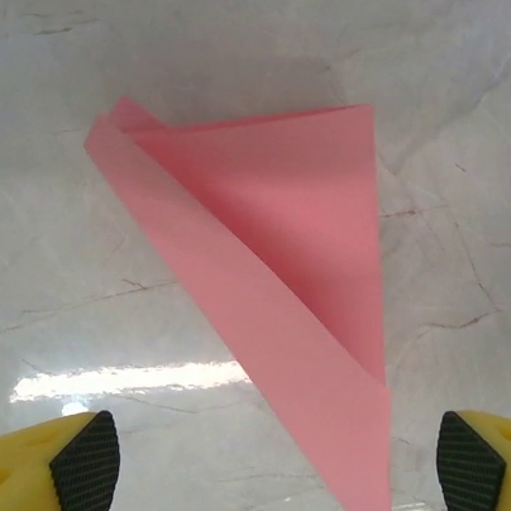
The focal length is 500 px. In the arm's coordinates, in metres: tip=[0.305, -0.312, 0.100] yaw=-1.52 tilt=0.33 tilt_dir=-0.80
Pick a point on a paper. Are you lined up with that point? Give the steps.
Paper: pixel (256, 206)
Spot straight below the gripper: (213, 299)
Error right in the image ≈ 0.015 m
Error up in the image ≈ 0.031 m
Image right, in the arm's axes = (cos(yaw), sin(yaw)) = (cos(-1.52), sin(-1.52)) = (0.051, -0.999)
Image up, in the arm's axes = (-sin(yaw), cos(yaw)) = (0.999, 0.051)
Move = error right × image right + error up × image up = 0.015 × (0.051, -0.999) + 0.031 × (0.999, 0.051) = (0.032, -0.013) m
Target = tip + move = (0.305, -0.312) + (0.032, -0.013) = (0.337, -0.325) m
Distance to move = √(0.032² + (-0.013)²) = 0.035 m
Lined up (within 0.02 m)? 0.035 ≥ 0.02, so no
